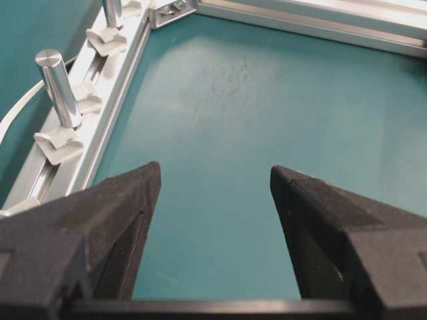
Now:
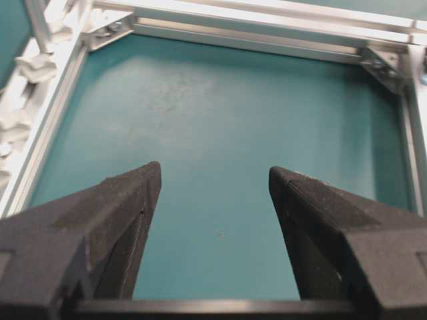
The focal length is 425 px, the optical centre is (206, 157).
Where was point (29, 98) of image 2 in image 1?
[98, 71]
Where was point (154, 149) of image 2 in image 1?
[217, 131]
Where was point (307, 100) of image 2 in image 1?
[371, 91]
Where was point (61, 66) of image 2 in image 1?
[129, 41]
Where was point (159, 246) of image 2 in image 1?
[223, 228]
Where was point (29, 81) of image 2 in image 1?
[98, 54]
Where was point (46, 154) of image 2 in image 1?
[110, 129]
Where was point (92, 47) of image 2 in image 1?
[156, 24]
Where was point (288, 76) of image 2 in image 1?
[352, 65]
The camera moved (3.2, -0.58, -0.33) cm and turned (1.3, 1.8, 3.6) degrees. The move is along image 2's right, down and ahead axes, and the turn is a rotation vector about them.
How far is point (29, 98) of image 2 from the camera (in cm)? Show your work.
Match in image 1: (98, 71)
Lens distortion: small
Corrected for the turn = (98, 71) rotated by (-1.3, -1.8, -3.6) degrees = (79, 88)
Parallax in x = 79 - 29 = 50 px
Pixels from centre = 79 - 206 = -127 px
Depth = (focal length × move right - pixels from centre × move ahead) / parallax = (425 × 3.2 - (-127) × (-0.33)) / 50 = (1360 - 41.91) / 50 = 1318.09 / 50 = 26.4 cm
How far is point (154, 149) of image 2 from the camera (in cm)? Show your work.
Match in image 1: (217, 131)
Lens distortion: small
Corrected for the turn = (217, 131) rotated by (-1.3, -1.8, -3.6) degrees = (202, 140)
Parallax in x = 202 - 154 = 48 px
Pixels from centre = 202 - 206 = -4 px
Depth = (focal length × move right - pixels from centre × move ahead) / parallax = (425 × 3.2 - (-4) × (-0.33)) / 48 = (1360 - 1.32) / 48 = 1358.68 / 48 = 28.3 cm
